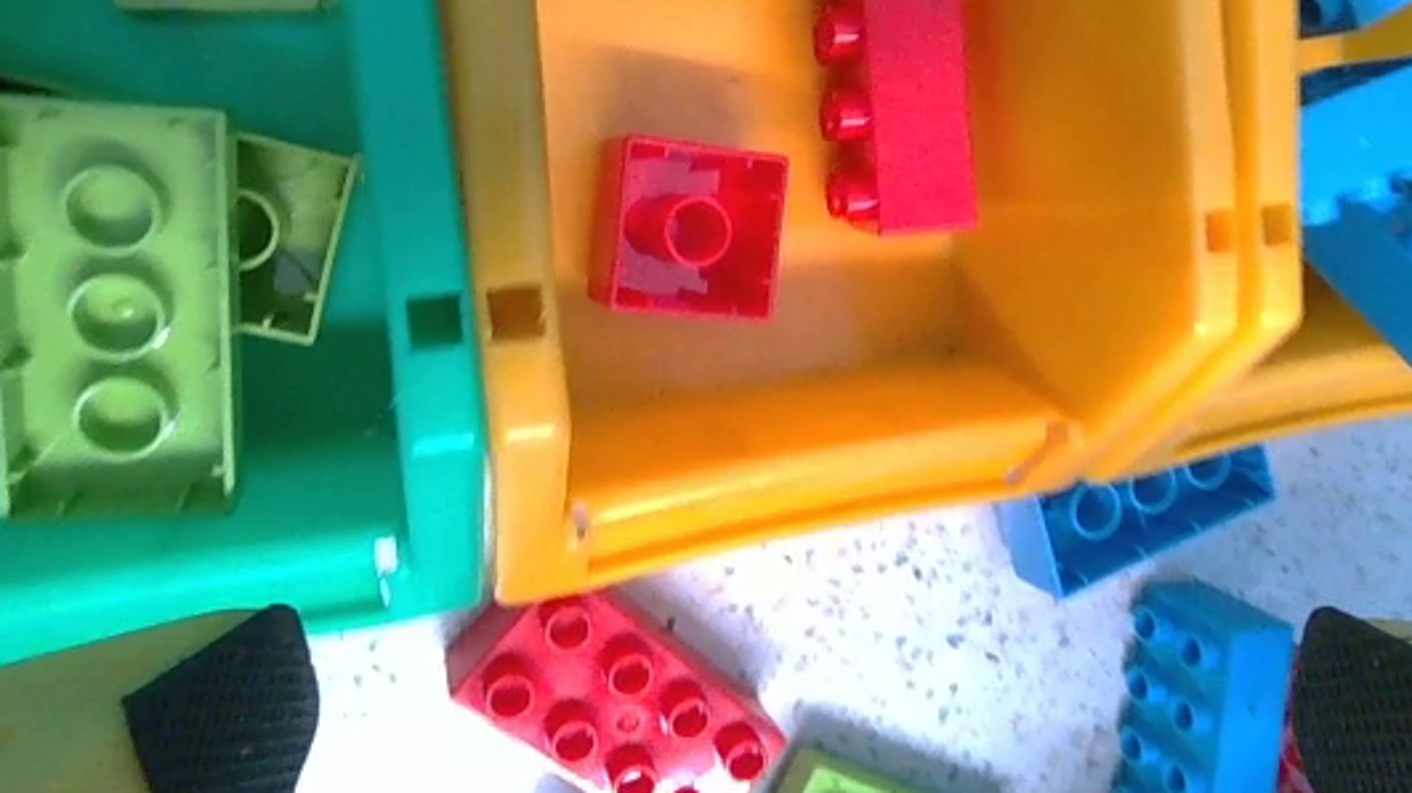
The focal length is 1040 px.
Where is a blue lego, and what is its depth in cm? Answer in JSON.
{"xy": [1211, 661], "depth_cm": 24.3}
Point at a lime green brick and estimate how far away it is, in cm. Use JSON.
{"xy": [107, 198], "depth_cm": 15.1}
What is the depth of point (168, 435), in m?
0.159
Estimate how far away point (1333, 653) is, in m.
0.087
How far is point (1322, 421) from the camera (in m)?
0.238
